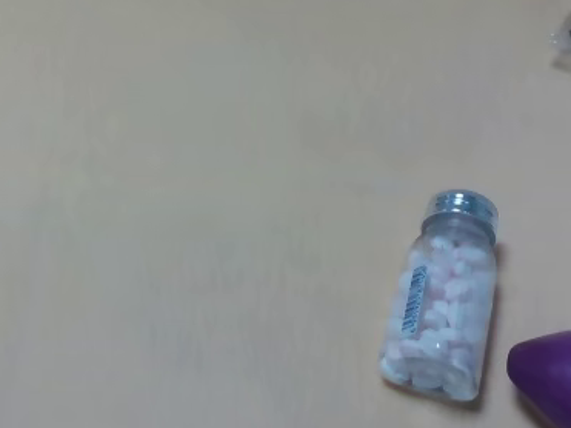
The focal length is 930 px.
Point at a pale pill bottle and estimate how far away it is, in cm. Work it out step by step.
Location: (433, 354)
Edges: (427, 393), (460, 189)
Span in the image = √((460 − 427)² + (393 − 189)²) = 207 px
Physical span ≈ 9.0 cm
Depth = focal length × physical span / span in the image = 930 × 9.0 / 207 = 40.4 cm
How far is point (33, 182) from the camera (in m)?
0.468
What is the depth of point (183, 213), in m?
0.456
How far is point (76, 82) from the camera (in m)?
0.508
